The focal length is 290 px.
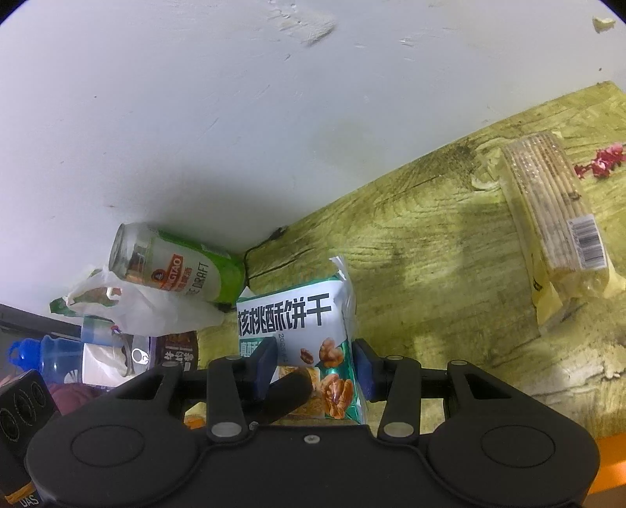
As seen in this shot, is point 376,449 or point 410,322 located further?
point 410,322

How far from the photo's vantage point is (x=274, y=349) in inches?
5.17

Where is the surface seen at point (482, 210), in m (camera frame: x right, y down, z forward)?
(0.126, -0.049, 0.190)

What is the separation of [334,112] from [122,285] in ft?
0.987

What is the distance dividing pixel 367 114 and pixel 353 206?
0.324 ft

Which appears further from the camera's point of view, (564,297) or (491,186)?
(491,186)

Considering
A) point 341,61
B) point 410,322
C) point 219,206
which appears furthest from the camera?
point 219,206

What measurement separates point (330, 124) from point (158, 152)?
0.454 ft

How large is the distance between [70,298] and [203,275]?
16.7cm

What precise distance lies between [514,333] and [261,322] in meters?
0.159

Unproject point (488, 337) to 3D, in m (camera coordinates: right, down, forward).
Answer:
(0.117, 0.042, 0.169)

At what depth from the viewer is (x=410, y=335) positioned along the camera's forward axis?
8.18 inches

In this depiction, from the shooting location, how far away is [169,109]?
0.536 ft

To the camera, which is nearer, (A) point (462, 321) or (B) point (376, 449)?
(B) point (376, 449)

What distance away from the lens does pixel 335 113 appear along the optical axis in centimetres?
18.9

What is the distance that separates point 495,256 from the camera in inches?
6.97

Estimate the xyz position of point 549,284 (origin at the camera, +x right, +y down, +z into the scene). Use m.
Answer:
(0.125, 0.005, 0.119)

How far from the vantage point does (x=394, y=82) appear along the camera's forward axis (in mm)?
163

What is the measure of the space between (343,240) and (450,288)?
0.113m

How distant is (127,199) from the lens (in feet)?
0.796

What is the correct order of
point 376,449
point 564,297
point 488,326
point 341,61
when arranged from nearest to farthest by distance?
point 376,449, point 564,297, point 341,61, point 488,326

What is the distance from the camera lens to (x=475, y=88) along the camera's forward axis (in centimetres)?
15.9

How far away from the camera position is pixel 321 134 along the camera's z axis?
0.207 meters
